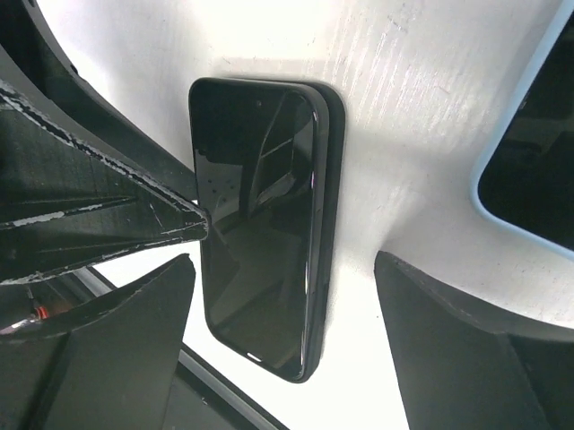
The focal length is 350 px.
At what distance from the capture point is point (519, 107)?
0.335 ft

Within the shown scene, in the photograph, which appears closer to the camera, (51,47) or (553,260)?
(553,260)

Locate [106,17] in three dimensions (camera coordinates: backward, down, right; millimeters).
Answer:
(-197, -115, -104)

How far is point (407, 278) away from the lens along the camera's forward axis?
4.40 inches

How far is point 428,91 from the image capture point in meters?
0.12

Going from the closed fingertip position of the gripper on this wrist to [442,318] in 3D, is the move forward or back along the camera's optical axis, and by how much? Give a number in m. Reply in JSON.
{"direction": "back", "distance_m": 0.063}

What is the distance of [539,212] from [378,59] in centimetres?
7.5

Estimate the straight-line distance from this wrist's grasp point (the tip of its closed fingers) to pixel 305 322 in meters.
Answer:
0.04

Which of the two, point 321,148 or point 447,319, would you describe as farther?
point 321,148

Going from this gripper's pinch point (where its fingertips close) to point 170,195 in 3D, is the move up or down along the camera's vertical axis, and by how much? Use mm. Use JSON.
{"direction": "up", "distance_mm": 27}

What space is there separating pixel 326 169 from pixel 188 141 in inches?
3.48

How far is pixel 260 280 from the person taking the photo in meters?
0.17

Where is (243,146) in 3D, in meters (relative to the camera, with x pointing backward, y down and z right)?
(-0.150, -0.031, -0.019)

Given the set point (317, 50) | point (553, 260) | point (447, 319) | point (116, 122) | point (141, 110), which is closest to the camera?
point (447, 319)

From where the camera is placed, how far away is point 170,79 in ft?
0.61

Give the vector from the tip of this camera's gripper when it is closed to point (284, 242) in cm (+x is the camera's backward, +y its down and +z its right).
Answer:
(-0.7, -0.7, 0.0)

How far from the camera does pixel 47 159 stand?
119 millimetres

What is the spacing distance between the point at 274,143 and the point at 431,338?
90mm

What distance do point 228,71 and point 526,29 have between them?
118mm

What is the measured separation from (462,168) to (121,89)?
7.56 inches

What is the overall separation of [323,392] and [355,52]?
0.17m

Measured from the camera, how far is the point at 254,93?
138mm

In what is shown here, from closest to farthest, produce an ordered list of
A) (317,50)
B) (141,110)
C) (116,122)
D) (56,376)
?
1. (56,376)
2. (317,50)
3. (116,122)
4. (141,110)

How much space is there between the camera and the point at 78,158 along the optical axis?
0.12 m

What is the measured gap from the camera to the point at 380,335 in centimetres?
16.4

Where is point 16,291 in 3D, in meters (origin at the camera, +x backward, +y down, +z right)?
(-0.330, 0.069, -0.259)
